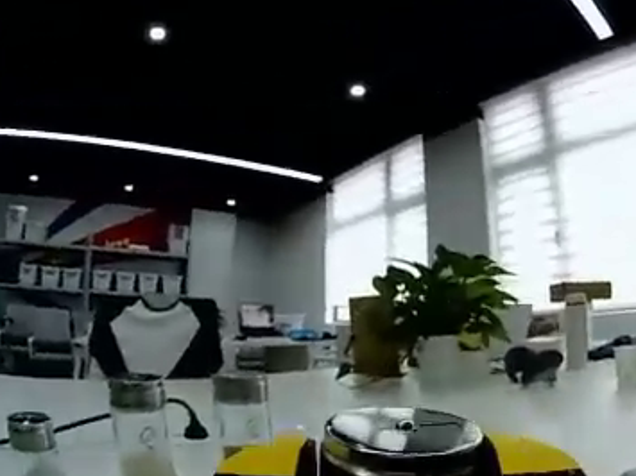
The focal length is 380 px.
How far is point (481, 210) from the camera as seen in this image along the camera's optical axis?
2685mm

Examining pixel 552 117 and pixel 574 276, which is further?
pixel 552 117

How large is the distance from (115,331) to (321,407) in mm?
793

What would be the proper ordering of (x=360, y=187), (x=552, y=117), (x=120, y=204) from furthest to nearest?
(x=120, y=204)
(x=360, y=187)
(x=552, y=117)

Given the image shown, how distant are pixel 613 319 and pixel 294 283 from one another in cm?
420.2

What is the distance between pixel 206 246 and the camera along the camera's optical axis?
531.0 centimetres

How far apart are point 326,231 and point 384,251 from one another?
117.5 centimetres

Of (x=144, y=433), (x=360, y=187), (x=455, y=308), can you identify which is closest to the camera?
(x=144, y=433)

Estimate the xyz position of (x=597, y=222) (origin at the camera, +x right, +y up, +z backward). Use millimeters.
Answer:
(1725, 136, -1881)

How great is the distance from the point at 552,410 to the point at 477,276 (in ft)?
1.646

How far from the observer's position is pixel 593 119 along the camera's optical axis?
76.51 inches

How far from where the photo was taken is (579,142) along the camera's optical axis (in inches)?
80.01

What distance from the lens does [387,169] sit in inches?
152.39

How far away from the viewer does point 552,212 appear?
2.178 meters

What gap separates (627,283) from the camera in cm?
164.9

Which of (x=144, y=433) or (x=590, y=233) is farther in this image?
(x=590, y=233)

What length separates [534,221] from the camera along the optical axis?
7.570 ft

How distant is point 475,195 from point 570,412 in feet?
8.290

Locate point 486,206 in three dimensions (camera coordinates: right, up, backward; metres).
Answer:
(1.266, 0.257, -2.650)

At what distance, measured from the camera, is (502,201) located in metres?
2.577

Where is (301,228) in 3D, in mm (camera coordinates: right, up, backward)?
(-230, 140, -5327)

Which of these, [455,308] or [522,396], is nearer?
[522,396]

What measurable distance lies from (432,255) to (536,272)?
995 mm
